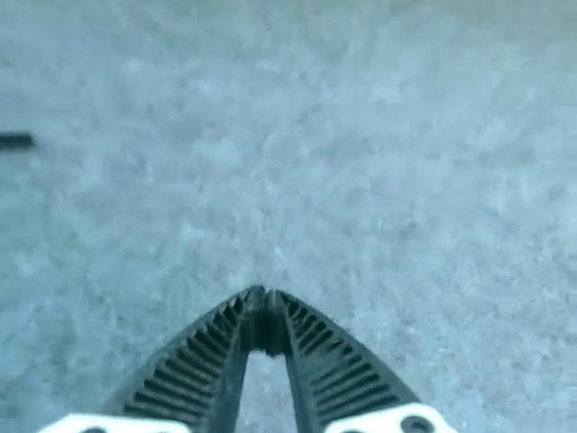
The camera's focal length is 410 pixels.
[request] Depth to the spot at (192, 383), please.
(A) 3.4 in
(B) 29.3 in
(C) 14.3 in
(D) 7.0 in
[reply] (A) 3.4 in
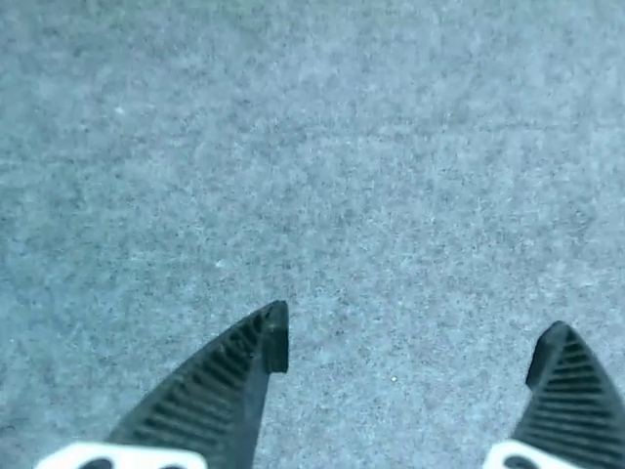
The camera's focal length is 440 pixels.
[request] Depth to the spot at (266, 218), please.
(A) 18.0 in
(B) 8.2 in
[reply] (B) 8.2 in
